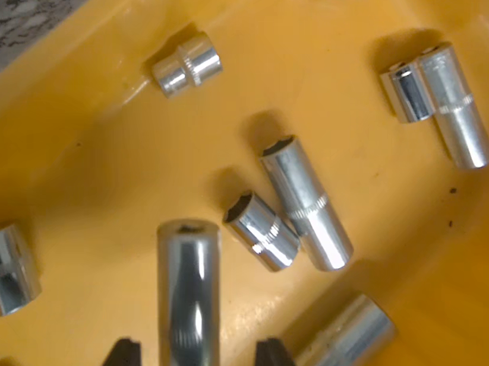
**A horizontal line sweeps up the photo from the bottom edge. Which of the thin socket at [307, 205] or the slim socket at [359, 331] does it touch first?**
the slim socket

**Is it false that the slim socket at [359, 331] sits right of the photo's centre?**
no

